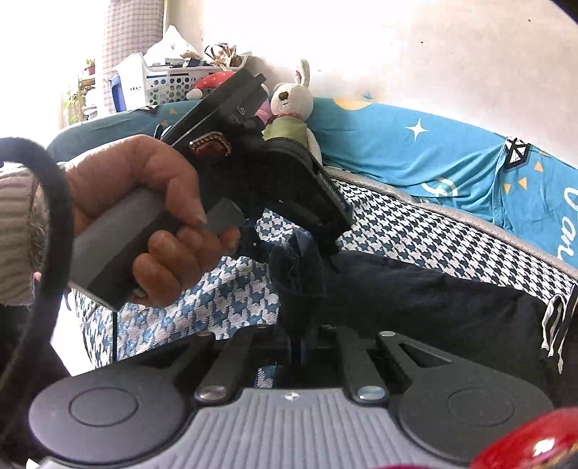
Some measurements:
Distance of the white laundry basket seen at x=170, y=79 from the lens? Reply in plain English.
The distance between the lens and the white laundry basket seen at x=170, y=79 is 0.583 metres.
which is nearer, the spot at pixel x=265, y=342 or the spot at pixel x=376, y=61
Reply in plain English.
Depth-wise, of the spot at pixel x=265, y=342 and the spot at pixel x=376, y=61, the nearer is the spot at pixel x=265, y=342.
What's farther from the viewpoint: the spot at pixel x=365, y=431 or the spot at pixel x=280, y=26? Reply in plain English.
Comparing how far the spot at pixel x=365, y=431 and the spot at pixel x=280, y=26 are from the camera, the farther is the spot at pixel x=280, y=26.
